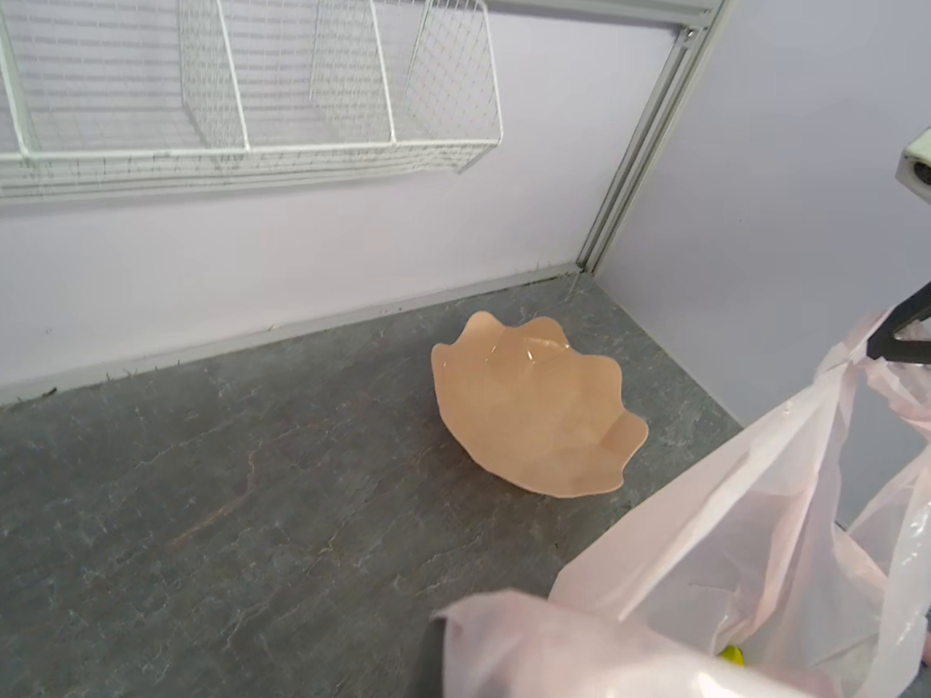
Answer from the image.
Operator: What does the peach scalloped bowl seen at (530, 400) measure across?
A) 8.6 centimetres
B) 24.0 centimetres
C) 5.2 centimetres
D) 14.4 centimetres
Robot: B) 24.0 centimetres
